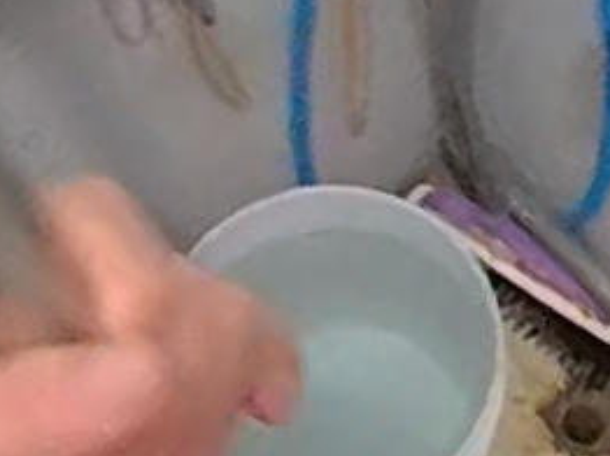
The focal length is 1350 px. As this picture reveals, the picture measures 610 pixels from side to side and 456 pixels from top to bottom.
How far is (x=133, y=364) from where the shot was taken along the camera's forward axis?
0.783 ft

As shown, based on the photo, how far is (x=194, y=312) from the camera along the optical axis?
0.27 meters

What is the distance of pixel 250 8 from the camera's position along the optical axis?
1.12 metres

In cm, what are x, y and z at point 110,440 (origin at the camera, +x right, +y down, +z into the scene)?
(-3.5, 3.8, 24.9)

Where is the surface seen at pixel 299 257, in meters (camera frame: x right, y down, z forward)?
(-0.005, 0.025, 1.199)

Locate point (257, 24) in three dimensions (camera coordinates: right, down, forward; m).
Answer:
(-0.041, -0.174, 1.146)

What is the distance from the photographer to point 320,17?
1182 mm

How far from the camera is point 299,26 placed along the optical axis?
3.842 ft

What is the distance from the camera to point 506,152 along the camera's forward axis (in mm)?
1406

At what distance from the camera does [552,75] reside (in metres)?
1.34

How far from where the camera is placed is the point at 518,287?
147.6 cm

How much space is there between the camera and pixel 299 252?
1199 mm
